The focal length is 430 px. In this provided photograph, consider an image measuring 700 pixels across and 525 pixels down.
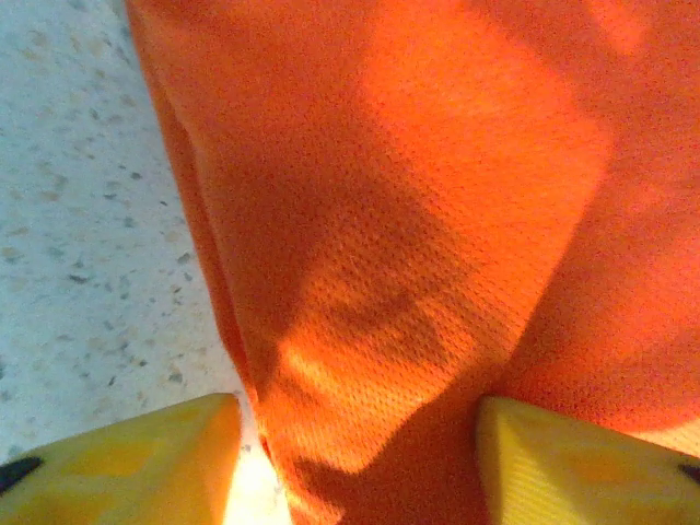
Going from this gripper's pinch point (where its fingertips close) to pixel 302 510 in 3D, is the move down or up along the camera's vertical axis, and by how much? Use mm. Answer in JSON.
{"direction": "down", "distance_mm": 23}

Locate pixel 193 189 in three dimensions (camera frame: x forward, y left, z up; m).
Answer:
(0.090, 0.033, 0.015)

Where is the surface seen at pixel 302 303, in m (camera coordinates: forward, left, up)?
(0.089, 0.010, -0.009)

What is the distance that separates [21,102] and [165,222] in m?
0.037

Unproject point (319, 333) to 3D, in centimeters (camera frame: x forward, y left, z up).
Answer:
(9.0, 0.6, -1.5)

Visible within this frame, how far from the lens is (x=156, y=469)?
0.204ft

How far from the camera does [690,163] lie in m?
0.098

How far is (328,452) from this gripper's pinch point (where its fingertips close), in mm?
10

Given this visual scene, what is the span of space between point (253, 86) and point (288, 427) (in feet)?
0.239

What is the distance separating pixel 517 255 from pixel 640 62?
52 mm

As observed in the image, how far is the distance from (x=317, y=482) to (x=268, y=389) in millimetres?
25

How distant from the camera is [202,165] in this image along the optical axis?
3.41 inches

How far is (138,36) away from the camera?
0.281 feet

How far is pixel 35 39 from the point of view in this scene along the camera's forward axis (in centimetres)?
8.5

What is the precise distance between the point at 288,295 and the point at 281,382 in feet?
0.063

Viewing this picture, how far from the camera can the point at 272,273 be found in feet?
0.288

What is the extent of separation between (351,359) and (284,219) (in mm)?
32

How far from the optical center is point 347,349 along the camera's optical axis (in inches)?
3.52

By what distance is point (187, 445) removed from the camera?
2.73 inches

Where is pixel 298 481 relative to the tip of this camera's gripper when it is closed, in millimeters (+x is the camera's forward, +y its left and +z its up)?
(2, 13, -15)

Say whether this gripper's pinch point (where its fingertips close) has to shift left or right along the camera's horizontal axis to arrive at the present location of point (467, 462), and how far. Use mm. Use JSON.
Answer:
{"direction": "right", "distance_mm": 25}

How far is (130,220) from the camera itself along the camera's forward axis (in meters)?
0.091
